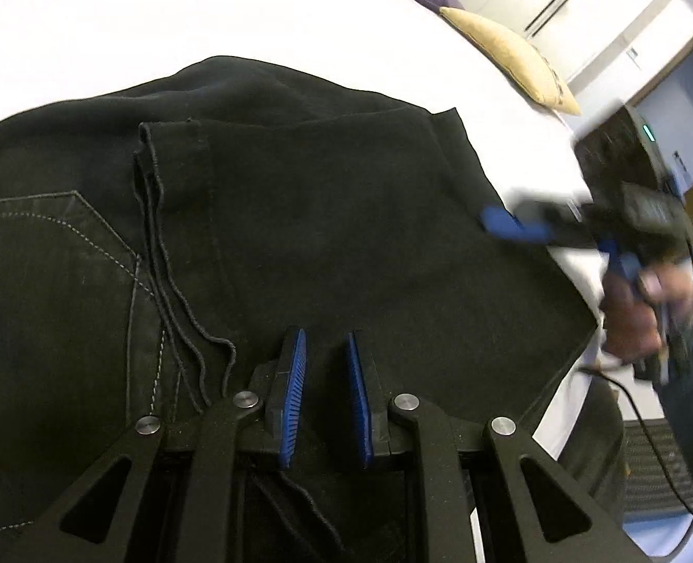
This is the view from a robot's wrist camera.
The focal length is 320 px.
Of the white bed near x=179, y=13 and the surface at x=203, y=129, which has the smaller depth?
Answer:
surface at x=203, y=129
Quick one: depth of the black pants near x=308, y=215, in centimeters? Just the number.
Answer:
14
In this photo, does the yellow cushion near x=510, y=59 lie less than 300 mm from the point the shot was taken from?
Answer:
no
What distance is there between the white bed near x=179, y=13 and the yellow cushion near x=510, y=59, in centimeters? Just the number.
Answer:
67
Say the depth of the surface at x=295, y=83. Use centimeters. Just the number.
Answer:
17
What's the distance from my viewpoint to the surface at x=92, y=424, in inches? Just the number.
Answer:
3
